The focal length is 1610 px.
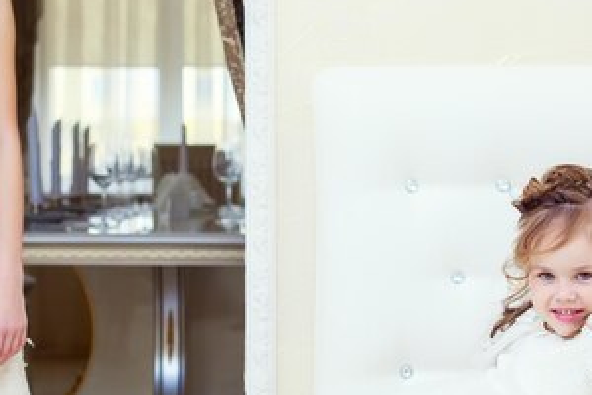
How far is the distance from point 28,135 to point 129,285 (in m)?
2.92

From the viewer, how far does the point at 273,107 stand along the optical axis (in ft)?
9.74

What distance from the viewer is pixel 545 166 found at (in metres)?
2.92

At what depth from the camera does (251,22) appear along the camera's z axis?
296cm

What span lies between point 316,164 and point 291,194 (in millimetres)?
96

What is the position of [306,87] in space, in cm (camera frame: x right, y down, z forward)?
(2, -20, 297)

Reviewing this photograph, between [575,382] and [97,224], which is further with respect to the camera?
[97,224]

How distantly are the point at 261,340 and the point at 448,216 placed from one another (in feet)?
1.35

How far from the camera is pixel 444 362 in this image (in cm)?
289

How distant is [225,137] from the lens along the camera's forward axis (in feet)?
28.1

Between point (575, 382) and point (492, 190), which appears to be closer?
point (575, 382)

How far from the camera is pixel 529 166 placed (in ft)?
9.59

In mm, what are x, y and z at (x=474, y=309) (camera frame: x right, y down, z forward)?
(318, 199, 2899)

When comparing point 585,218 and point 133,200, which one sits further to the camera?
point 133,200

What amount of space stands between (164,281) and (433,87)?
260 centimetres

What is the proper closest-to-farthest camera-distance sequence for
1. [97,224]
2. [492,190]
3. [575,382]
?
[575,382]
[492,190]
[97,224]

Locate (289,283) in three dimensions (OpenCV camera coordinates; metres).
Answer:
(-0.01, 0.16, 2.98)

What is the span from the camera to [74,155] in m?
7.91

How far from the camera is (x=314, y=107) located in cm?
293

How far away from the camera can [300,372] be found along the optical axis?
9.84 ft

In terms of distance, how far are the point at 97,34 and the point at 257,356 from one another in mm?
5803

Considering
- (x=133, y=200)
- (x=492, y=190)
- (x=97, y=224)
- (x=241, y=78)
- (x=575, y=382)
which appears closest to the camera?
(x=575, y=382)

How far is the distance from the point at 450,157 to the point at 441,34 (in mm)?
239
